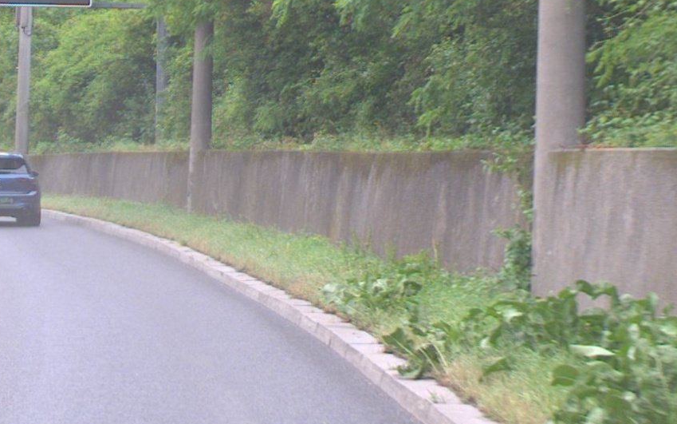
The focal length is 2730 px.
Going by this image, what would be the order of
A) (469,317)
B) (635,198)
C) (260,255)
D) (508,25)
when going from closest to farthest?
(635,198)
(469,317)
(508,25)
(260,255)

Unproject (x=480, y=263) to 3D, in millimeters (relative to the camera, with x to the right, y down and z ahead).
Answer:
(1252, 456, 24213)

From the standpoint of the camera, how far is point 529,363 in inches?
605

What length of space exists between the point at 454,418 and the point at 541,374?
529 mm

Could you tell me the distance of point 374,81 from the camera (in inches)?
1579

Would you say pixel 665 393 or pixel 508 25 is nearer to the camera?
pixel 665 393

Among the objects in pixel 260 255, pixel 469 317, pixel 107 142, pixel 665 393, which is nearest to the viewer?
pixel 665 393

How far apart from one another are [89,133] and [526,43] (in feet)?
144

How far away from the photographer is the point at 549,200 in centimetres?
2138

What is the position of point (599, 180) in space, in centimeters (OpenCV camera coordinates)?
(185, -22, 1954)

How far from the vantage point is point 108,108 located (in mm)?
70687

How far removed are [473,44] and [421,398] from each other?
52.0ft

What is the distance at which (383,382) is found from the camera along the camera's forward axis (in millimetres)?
17832

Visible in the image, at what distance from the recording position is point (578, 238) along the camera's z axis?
20.2 m

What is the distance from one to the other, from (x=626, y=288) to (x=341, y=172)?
783 inches

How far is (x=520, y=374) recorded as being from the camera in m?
15.5

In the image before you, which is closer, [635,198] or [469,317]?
[635,198]

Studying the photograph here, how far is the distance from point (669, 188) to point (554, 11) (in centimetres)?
720

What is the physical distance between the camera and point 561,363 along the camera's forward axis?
48.6 feet

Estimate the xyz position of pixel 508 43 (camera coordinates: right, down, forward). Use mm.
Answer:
(1781, -1751, 28688)

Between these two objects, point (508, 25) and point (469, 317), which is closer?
point (469, 317)

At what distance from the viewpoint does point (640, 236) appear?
58.9 ft

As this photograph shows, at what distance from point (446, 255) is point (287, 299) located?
1.91 m
